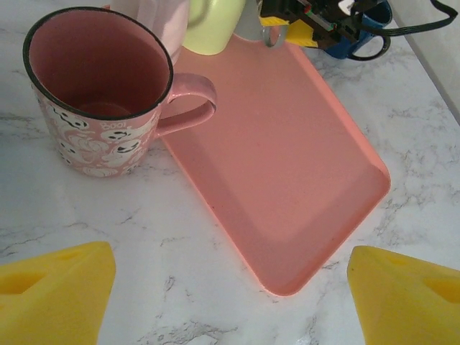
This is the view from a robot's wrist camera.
200 millimetres of clearance, enough for the pink tray? (yes/no) no
Length of the straight line joining the pink smiley mug @ (103, 77) and the pink tray @ (284, 169)? Don't use digits. two hundred twenty-four millimetres
